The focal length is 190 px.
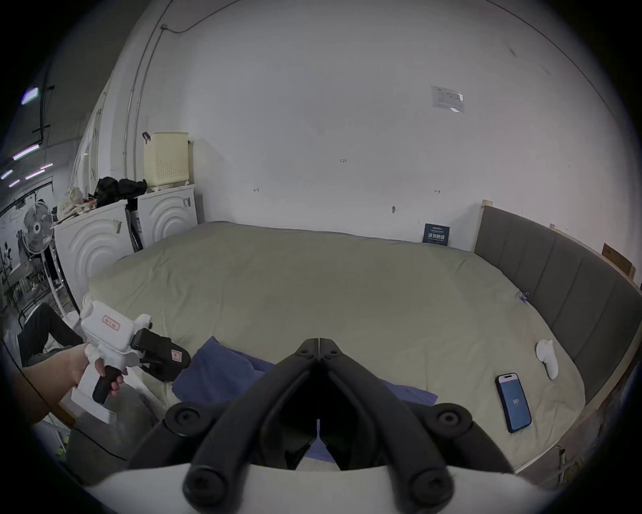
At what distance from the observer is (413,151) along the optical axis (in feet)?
3.129

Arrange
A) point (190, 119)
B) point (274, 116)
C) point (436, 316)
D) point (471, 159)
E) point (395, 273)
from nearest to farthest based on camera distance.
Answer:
1. point (436, 316)
2. point (395, 273)
3. point (471, 159)
4. point (274, 116)
5. point (190, 119)

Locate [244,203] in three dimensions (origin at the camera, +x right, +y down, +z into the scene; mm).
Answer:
(-604, -426, 1387)

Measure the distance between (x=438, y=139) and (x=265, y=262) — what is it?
3.956 ft

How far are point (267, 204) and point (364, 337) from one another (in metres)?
1.201

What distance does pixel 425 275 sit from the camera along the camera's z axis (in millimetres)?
675

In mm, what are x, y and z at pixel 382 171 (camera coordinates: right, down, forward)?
(378, -527, 1055)

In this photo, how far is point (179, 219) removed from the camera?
1233 mm

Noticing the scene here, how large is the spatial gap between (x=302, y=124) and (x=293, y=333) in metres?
1.237

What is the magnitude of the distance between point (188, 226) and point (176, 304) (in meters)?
1.171

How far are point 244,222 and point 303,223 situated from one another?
520 millimetres

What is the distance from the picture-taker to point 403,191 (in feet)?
3.499

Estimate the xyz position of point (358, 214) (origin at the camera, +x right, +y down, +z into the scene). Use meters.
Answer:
(0.241, -0.278, 1.195)

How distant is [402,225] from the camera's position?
1143 mm

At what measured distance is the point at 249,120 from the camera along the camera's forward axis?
1.123 m

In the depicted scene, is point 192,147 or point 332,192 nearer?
point 332,192

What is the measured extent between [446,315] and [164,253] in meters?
1.269

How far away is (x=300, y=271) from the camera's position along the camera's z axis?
0.696 meters

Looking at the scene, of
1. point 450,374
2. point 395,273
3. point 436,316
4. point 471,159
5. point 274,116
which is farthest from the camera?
point 274,116

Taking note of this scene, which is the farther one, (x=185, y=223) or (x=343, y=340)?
(x=185, y=223)

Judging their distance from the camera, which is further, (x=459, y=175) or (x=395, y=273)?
(x=459, y=175)

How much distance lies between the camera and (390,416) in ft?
0.144

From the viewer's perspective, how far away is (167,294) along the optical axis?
0.507 meters
